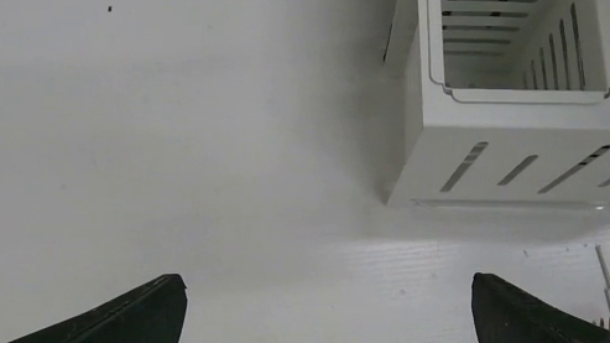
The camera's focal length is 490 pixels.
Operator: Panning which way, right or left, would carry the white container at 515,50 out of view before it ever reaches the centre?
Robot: Left.
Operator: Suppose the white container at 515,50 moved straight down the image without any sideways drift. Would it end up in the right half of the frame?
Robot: Yes.
